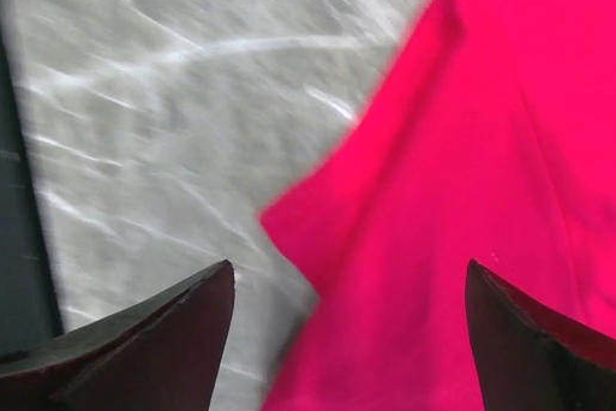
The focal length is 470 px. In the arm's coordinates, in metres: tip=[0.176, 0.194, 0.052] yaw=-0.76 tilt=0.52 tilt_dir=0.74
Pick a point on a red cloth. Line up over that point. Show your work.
Red cloth: pixel (548, 132)
Where the gripper would land: (347, 229)
Gap right in the picture ≈ 0.072 m
Gap up in the picture ≈ 0.038 m
Picture right, in the arm's axes = (cos(yaw), sin(yaw)) = (cos(-0.76), sin(-0.76)) = (0.725, -0.689)
Picture up, in the arm's axes = (-sin(yaw), cos(yaw)) = (0.689, 0.725)
Move = gap right × picture right + gap up × picture up = 0.072 × (0.725, -0.689) + 0.038 × (0.689, 0.725) = (0.078, -0.022) m
Goal = tip + move = (0.176, 0.194) + (0.078, -0.022) = (0.254, 0.172) m
Distance to move = √(0.078² + (-0.022)²) = 0.081 m
Lined up before the move (within 0.02 m)? 0.081 ≥ 0.02, so no
